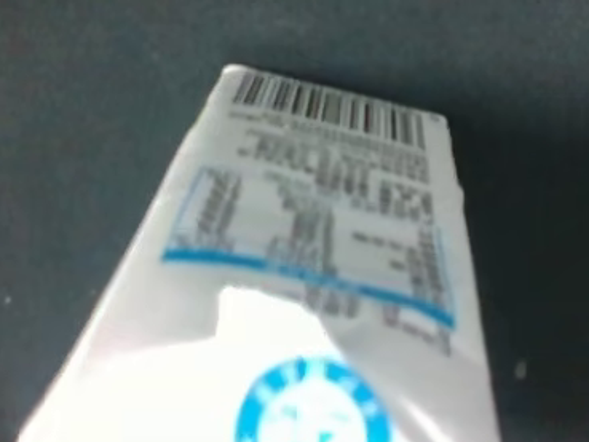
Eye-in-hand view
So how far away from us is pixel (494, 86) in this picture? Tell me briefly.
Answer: The distance from the camera to pixel (494, 86) is 6.6 in.
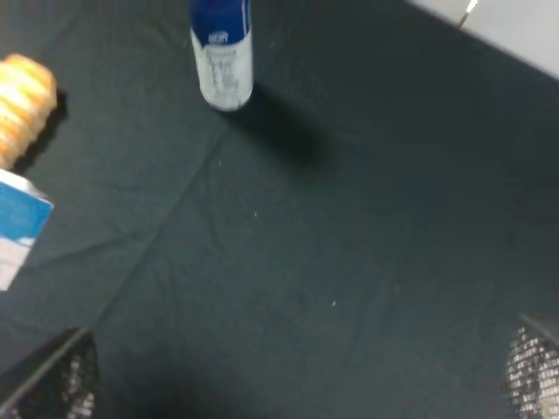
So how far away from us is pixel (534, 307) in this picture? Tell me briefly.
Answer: The distance from the camera to pixel (534, 307) is 19.3 in.
